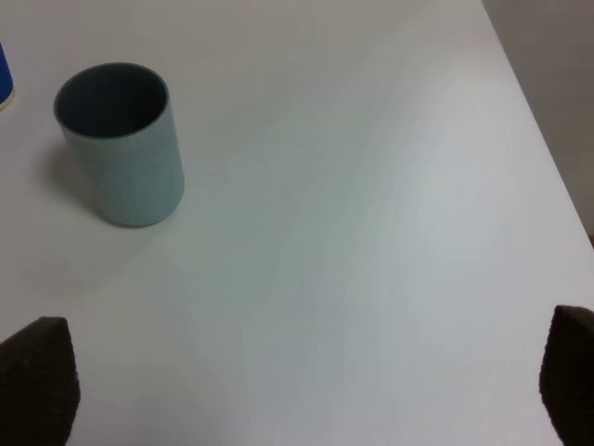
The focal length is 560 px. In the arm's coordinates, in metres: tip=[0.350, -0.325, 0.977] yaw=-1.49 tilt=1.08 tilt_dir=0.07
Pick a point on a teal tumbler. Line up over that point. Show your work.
Teal tumbler: pixel (120, 144)
Where the gripper would land: below the image
Error right in the image ≈ -0.099 m
Error up in the image ≈ 0.181 m
Image right, in the arm's axes = (cos(yaw), sin(yaw)) = (cos(-1.49), sin(-1.49)) = (0.081, -0.997)
Image up, in the arm's axes = (-sin(yaw), cos(yaw)) = (0.997, 0.081)
Move = error right × image right + error up × image up = -0.099 × (0.081, -0.997) + 0.181 × (0.997, 0.081) = (0.172, 0.113) m
Target = tip + move = (0.350, -0.325) + (0.172, 0.113) = (0.522, -0.212) m
Distance to move = √(0.172² + 0.113²) = 0.206 m
Already lined up (within 0.02 m)? 0.206 ≥ 0.02, so no
